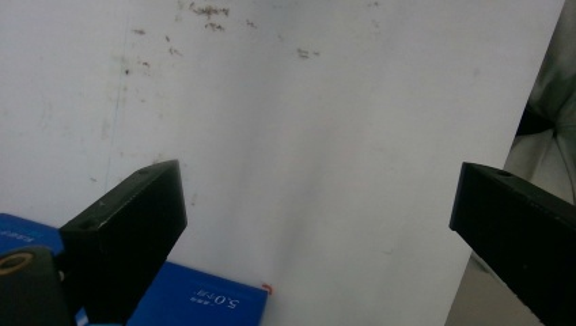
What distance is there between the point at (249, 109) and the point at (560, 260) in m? Close to 0.193 m.
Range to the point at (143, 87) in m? Looks like 0.227 m.
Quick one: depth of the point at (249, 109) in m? It's roughly 0.222 m from the lens.
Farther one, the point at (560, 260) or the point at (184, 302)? The point at (184, 302), by depth.
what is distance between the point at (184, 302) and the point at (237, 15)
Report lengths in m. Looks like 0.208 m.
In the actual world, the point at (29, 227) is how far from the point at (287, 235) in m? About 0.215 m apart.
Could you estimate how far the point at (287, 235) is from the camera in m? Its depth is about 0.234 m.
